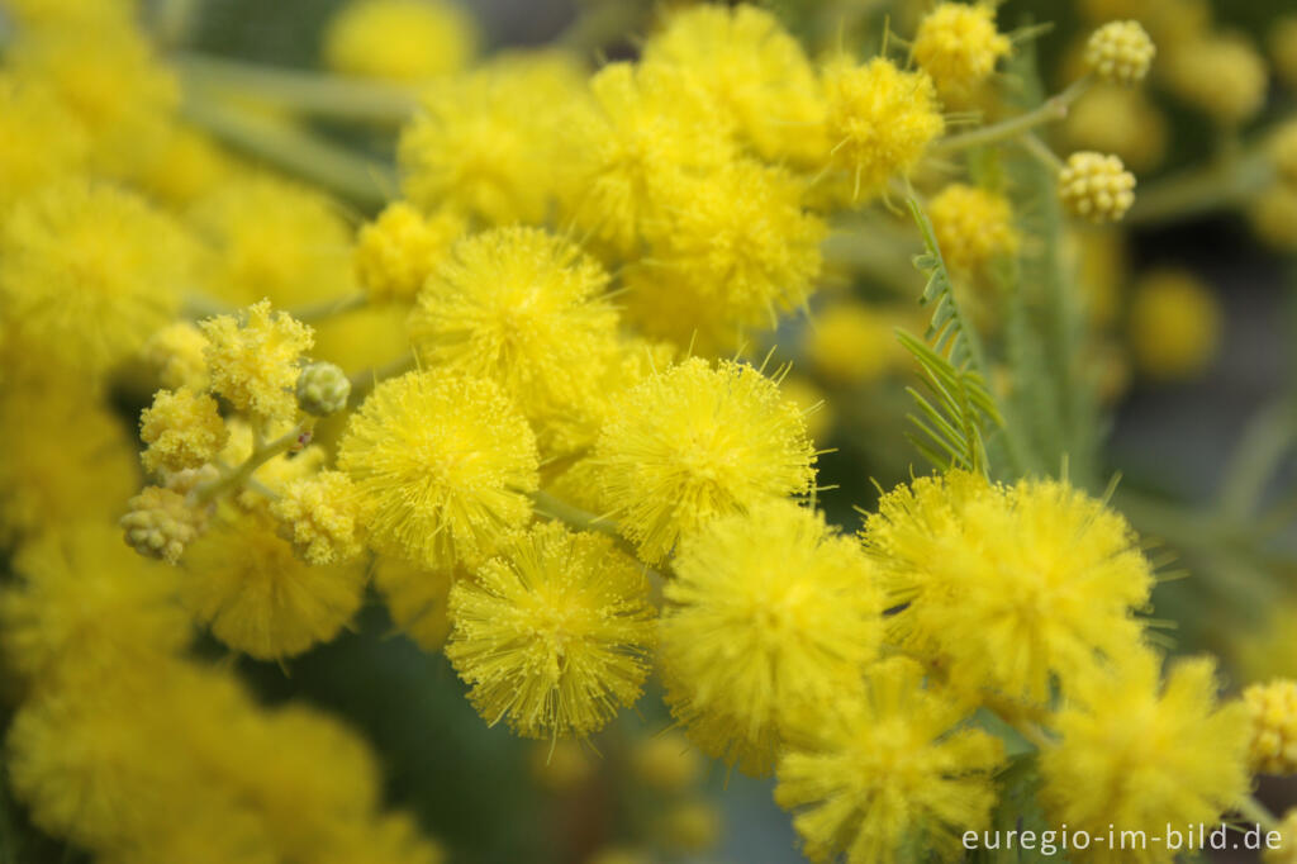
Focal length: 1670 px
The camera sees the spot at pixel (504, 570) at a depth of 0.09 meters.
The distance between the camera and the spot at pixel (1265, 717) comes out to 0.09 meters.
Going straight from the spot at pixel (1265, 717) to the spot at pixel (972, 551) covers 0.02 meters.
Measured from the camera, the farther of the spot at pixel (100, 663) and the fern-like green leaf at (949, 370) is the spot at pixel (100, 663).
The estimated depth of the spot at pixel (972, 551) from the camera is 0.09 meters.
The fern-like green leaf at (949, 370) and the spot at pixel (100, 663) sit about 0.06 meters from each other.
